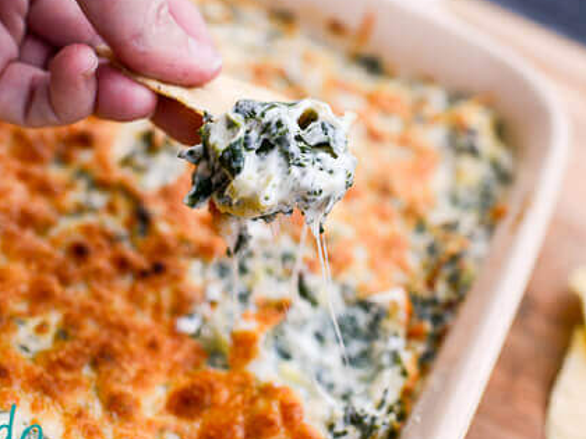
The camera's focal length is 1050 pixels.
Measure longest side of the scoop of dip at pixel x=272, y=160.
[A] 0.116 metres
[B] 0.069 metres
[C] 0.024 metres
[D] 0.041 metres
D
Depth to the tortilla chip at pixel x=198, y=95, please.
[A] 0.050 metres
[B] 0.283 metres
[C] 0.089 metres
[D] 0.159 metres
B
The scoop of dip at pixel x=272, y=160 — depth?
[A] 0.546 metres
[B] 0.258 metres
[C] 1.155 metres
B
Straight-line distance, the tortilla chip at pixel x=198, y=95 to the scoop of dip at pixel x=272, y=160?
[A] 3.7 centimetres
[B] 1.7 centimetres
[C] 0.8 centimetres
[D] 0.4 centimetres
A
